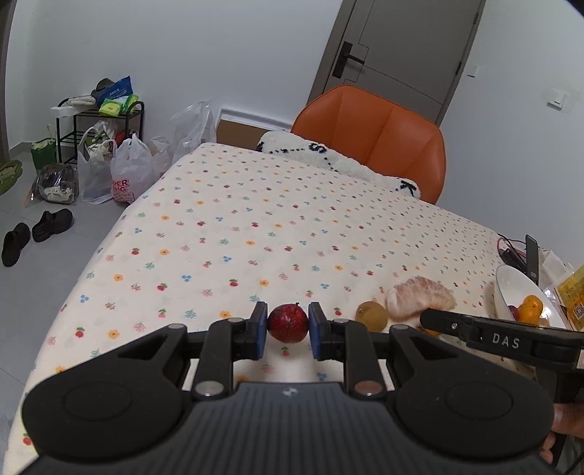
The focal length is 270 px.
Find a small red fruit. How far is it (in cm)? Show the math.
Pixel: (287, 320)
Edges: (286, 304), (289, 343)
Span in pixels = sqrt((289 - 286)^2 + (343 - 304)^2) = 39 px
Real span: about 2.2 cm
Depth = focal length * real span / span in pixels = 270 * 2.2 / 39 = 15.2 cm
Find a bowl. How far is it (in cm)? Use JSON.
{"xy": [514, 286], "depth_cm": 31.7}
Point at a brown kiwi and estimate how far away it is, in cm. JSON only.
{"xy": [372, 314], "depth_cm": 20.3}
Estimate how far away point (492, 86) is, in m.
1.016
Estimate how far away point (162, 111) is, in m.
1.446
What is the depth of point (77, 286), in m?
0.160
